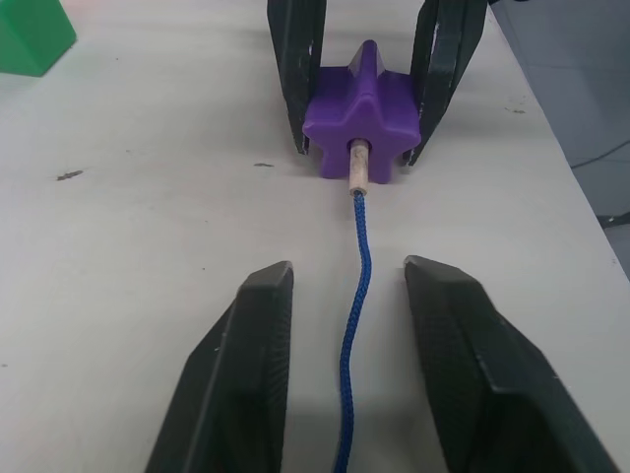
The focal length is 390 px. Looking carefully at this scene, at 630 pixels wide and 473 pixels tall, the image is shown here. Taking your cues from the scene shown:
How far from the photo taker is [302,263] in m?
0.107

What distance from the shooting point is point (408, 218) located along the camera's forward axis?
0.381ft

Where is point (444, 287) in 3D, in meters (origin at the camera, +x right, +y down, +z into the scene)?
(0.025, 0.010, 0.075)

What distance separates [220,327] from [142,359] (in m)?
0.033

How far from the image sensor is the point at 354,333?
94 mm

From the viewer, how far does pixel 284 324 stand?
3.23 inches

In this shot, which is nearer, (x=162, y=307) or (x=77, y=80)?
(x=162, y=307)

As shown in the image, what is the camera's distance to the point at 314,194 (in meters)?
0.121

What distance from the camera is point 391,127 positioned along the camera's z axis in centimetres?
10.8

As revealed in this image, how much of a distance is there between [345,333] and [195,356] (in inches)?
1.59

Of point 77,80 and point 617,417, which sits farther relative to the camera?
point 77,80

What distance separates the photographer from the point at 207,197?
0.392ft

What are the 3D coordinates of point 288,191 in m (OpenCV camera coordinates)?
(-0.008, -0.014, 0.121)

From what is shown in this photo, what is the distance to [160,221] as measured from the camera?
11.4cm

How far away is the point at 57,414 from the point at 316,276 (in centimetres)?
6.8

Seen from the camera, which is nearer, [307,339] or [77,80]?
[307,339]

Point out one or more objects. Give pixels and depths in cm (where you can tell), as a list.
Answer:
- purple block (361,110): 10.5 cm
- dark-blue lace (353,325)

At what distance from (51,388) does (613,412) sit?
5.13 inches
